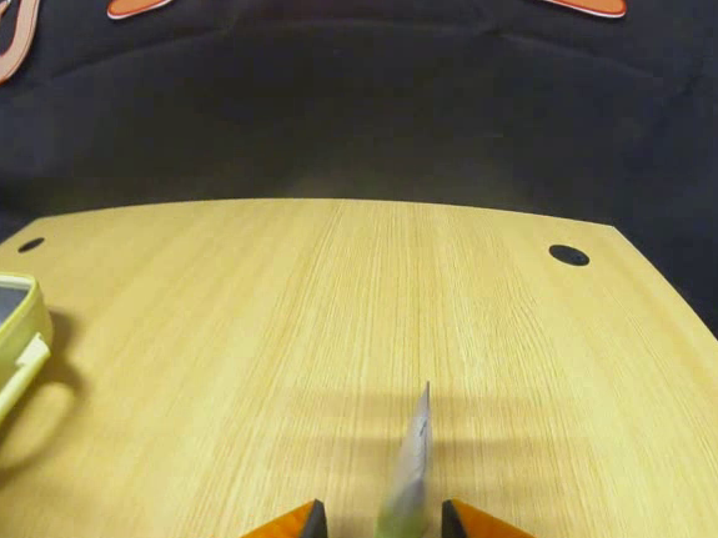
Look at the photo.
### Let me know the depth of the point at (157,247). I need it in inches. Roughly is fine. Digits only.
19

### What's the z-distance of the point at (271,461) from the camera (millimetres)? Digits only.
209

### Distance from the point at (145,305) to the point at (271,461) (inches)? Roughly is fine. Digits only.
10

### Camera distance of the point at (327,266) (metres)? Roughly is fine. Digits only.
0.41

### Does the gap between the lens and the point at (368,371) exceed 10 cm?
yes

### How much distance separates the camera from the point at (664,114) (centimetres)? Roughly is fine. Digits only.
39

